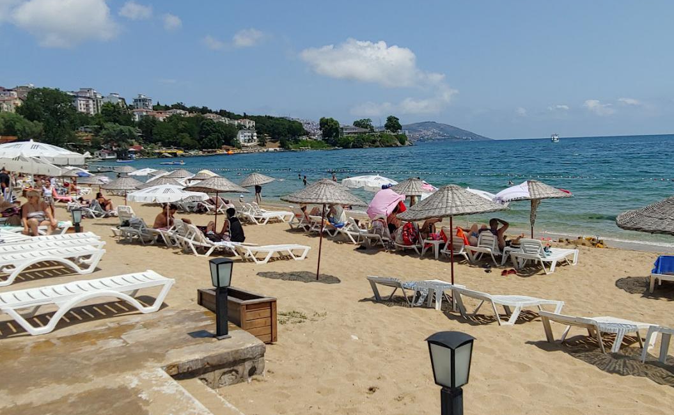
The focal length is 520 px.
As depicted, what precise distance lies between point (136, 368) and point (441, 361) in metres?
2.63

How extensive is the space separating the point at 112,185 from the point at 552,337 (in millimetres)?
12200

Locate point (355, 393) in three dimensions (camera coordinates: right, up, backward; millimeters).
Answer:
(156, -1598, -4387)

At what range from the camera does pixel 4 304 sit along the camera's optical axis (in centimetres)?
479

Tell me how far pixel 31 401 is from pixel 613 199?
90.9 feet

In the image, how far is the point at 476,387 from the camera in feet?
15.1

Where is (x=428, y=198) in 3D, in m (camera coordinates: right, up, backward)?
(1.42, 0.14, -8.08)

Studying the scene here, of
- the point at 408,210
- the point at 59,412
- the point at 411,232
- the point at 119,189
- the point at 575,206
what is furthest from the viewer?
the point at 575,206

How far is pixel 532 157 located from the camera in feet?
249

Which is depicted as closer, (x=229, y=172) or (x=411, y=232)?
(x=411, y=232)

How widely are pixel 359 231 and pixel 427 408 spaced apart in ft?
29.5

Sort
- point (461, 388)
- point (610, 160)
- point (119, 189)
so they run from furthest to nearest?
point (610, 160)
point (119, 189)
point (461, 388)

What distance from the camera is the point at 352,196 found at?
875 centimetres

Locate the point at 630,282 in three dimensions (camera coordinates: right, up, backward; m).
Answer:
(5.31, -1.36, -9.33)

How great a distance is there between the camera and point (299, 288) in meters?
8.20

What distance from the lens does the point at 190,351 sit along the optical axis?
4.30 meters

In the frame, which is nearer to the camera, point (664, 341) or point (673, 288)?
point (664, 341)

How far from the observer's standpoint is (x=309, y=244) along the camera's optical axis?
1334 centimetres

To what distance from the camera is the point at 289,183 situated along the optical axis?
1700 inches

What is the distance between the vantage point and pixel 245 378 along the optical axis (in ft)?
14.6

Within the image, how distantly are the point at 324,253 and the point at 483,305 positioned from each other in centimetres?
491

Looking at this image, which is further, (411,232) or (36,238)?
(411,232)

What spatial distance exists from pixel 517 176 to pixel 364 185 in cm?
3216
